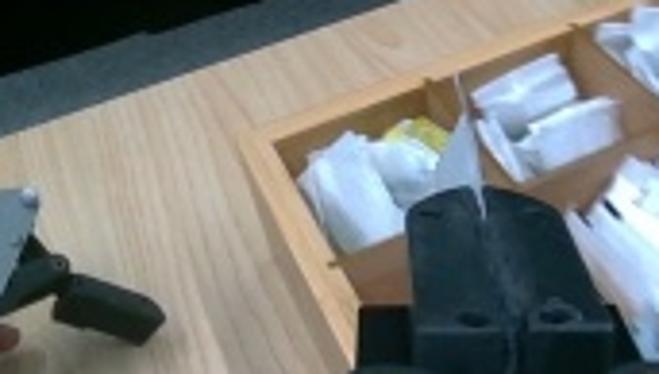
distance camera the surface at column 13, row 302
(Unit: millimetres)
326 mm.
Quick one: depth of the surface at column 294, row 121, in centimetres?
33.4 cm.
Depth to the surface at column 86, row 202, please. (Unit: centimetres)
42.8 cm.
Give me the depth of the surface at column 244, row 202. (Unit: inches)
16.2 in.
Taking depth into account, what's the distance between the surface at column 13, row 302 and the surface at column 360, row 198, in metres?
0.137 m.
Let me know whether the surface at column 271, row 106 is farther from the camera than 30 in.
Nope.
